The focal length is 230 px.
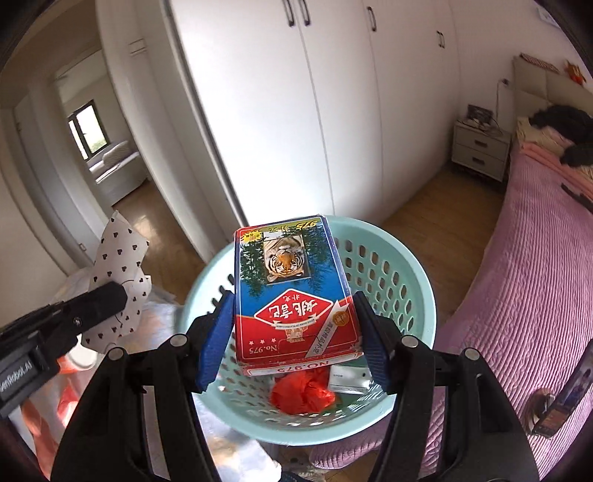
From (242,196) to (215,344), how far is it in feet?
1.85

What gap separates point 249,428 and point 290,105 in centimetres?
68.5

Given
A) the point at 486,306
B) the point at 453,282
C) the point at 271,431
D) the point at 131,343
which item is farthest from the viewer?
the point at 453,282

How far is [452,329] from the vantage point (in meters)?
0.34

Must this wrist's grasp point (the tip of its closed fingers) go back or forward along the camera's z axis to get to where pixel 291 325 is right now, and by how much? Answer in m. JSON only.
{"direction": "back", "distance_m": 0.026}

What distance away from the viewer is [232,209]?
680mm

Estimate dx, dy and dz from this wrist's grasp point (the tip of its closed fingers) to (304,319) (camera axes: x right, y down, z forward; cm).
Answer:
(0.4, 0.1, -2.5)

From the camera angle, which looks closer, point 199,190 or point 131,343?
point 131,343

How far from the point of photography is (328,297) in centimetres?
11.0

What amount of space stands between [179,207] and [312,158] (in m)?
0.74

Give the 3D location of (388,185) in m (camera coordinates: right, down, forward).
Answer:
(0.479, -0.283, 1.083)

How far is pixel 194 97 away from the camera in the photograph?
0.43 meters

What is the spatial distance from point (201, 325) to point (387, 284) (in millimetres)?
236

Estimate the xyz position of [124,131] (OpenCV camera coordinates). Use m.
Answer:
(-3.388, -2.180, 3.215)

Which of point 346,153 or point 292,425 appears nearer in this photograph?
point 292,425

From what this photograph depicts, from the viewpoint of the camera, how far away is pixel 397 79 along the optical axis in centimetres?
76.3

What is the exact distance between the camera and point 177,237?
1650 millimetres

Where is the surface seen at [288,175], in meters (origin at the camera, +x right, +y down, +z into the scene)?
(-0.020, -0.198, 0.684)

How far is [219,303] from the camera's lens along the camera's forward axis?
0.10 m

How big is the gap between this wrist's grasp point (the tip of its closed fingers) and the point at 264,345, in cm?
3.7

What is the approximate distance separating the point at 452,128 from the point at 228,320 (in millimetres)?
2023

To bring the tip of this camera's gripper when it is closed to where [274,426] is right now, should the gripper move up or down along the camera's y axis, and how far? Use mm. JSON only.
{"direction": "down", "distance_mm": 105}

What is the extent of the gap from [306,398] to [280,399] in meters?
0.03

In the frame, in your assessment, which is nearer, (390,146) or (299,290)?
(299,290)

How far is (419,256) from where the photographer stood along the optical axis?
101.9 cm

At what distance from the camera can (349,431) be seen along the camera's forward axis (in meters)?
0.12

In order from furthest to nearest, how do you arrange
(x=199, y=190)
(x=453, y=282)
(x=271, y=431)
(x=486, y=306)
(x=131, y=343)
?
(x=199, y=190) > (x=453, y=282) > (x=486, y=306) > (x=131, y=343) > (x=271, y=431)
